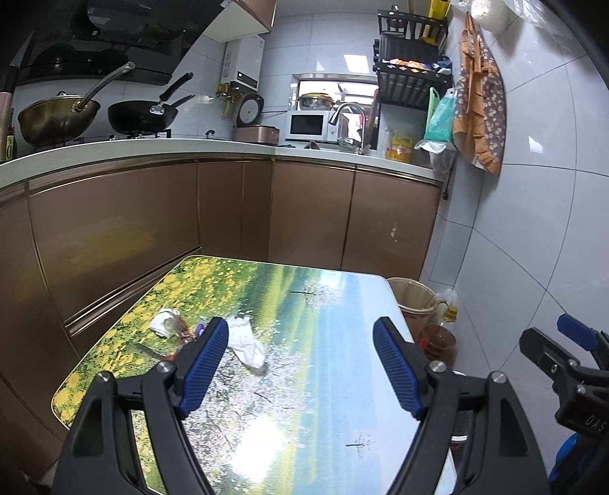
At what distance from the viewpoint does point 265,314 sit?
451 millimetres

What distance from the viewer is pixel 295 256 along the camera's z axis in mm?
1386

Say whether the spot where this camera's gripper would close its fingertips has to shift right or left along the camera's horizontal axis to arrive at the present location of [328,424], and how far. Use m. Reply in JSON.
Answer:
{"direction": "right", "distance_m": 0.036}

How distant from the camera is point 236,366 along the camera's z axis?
12.72 inches

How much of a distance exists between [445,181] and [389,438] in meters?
1.057

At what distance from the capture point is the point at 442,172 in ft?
2.871

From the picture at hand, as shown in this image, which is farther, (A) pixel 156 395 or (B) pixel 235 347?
(B) pixel 235 347

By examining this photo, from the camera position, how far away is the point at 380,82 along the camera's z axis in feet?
3.350

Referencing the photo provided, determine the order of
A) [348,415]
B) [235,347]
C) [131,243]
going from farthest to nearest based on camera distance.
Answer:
[131,243] > [235,347] > [348,415]

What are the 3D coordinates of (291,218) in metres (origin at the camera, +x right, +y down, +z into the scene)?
(-0.054, -0.212, 1.307)

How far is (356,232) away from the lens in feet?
3.997

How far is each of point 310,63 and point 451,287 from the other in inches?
73.06

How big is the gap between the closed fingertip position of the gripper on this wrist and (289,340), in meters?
0.284

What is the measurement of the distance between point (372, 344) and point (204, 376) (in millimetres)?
371

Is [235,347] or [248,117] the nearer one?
[235,347]

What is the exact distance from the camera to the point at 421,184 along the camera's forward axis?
1.015 m

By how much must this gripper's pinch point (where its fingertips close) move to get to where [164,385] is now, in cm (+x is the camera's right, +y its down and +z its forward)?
(-4.6, 1.0, -7.0)

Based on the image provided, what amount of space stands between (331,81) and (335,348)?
198.2 cm

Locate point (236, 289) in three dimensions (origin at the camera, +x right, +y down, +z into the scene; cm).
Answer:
(-15.0, 7.8, 52.3)

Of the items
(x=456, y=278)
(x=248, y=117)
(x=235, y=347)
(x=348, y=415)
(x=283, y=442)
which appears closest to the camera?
(x=283, y=442)

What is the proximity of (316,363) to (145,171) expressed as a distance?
615 mm

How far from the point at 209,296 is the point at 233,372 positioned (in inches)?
8.57

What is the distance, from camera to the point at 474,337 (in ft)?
2.088

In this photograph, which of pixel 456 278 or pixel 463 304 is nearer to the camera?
pixel 463 304

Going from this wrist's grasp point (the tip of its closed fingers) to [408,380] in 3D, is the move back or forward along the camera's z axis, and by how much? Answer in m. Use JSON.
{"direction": "back", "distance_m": 0.060}

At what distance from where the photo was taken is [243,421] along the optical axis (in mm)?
236

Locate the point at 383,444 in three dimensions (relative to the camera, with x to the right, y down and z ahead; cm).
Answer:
(10.4, 23.8, 21.1)
